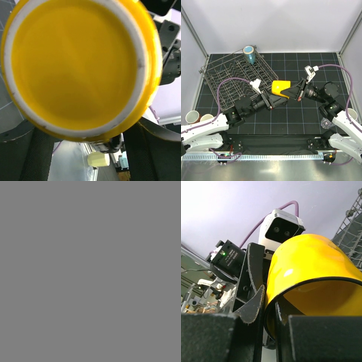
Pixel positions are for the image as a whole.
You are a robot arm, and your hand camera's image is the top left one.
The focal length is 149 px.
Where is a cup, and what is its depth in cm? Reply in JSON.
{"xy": [77, 64], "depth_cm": 6.7}
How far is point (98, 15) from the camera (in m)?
0.062
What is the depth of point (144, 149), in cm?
8.5
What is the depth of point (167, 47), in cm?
16.3
